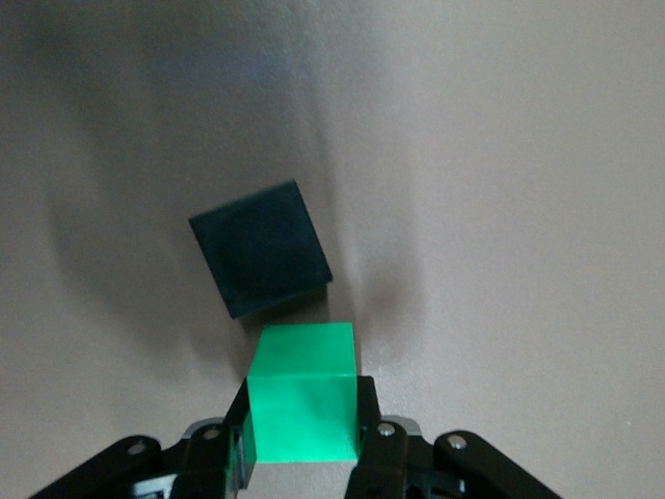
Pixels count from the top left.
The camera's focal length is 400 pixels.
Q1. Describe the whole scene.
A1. A black gripper reaches in from the bottom edge with a bright green cube between its fingers. Just beyond it is a very dark, nearly black cube, turned at an angle. The background is a plain greyish surface with soft shadows, darkest toward the upper left.

Q2. distance from pixel (203, 313) to the green cube seen at (303, 403), in cm? Number only.
A2. 5.9

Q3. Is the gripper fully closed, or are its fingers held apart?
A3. Held apart, around a block

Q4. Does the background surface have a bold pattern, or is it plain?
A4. Plain

